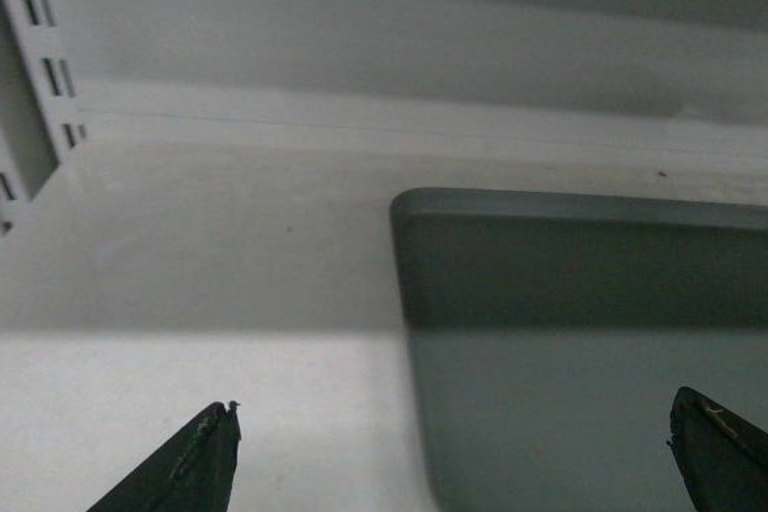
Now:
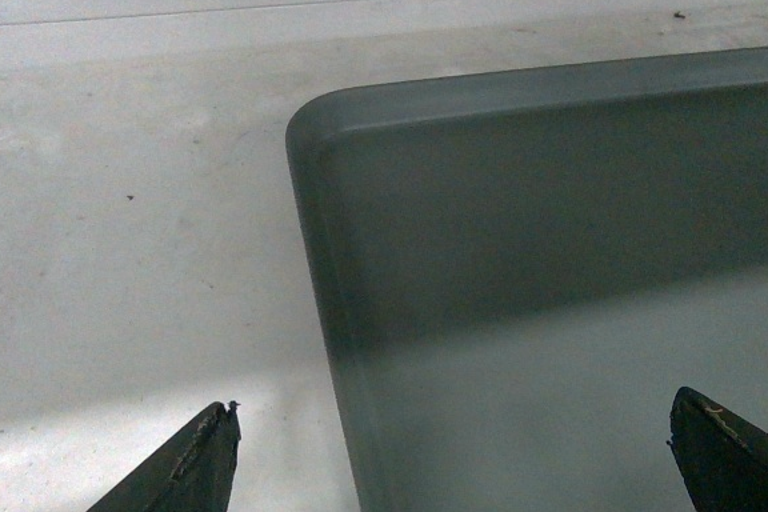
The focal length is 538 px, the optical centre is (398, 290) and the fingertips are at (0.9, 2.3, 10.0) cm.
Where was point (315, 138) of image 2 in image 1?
[405, 212]
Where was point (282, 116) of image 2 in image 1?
[383, 197]
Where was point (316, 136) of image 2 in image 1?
[406, 212]
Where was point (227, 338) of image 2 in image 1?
[343, 311]
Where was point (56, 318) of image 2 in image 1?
[247, 285]
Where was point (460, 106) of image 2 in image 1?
[500, 208]
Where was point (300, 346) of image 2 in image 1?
[385, 323]
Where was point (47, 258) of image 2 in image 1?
[242, 253]
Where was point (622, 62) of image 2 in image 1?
[615, 198]
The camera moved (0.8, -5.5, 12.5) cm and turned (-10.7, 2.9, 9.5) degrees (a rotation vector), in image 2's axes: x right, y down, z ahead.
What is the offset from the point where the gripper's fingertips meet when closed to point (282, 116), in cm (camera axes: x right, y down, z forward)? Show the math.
Match in image 1: (383, 197)
Lens distortion: small
Corrected for the turn = (383, 197) rotated by (10.7, -2.9, -9.5) degrees = (330, 95)
Parallax in x = 330 - 282 = 48 px
Pixels from centre = 330 - 398 = -68 px
Depth = (focal length * move right - pixels from centre * move ahead) / parallax = (538 * 0.8 - (-68) * 12.5) / 48 = (430.4 - (-850)) / 48 = 1280.4 / 48 = 26.7 cm
Right of the camera = (x - centre x) * depth / focal length = (282 - 398) * 26.7 / 538 = -5.8 cm
Down from the camera = (y - centre y) * depth / focal length = (116 - 290) * 26.7 / 538 = -8.6 cm
Offset = (right, down, depth) - fingertips = (-5.8, -8.6, 26.7) - (0.9, 2.3, 10.0) = (-6.7, -10.9, 16.7) cm
Between the fingers? no
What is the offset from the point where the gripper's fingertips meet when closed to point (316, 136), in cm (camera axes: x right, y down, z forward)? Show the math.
Match in image 1: (406, 212)
Lens distortion: small
Corrected for the turn = (406, 212) rotated by (10.7, -2.9, -9.5) degrees = (356, 108)
Parallax in x = 356 - 316 = 40 px
Pixels from centre = 356 - 398 = -42 px
Depth = (focal length * move right - pixels from centre * move ahead) / parallax = (538 * 0.8 - (-42) * 12.5) / 40 = (430.4 - (-525)) / 40 = 955.4 / 40 = 23.9 cm
Right of the camera = (x - centre x) * depth / focal length = (316 - 398) * 23.9 / 538 = -3.6 cm
Down from the camera = (y - centre y) * depth / focal length = (136 - 290) * 23.9 / 538 = -6.8 cm
Offset = (right, down, depth) - fingertips = (-3.6, -6.8, 23.9) - (0.9, 2.3, 10.0) = (-4.5, -9.1, 13.9) cm
Between the fingers? no
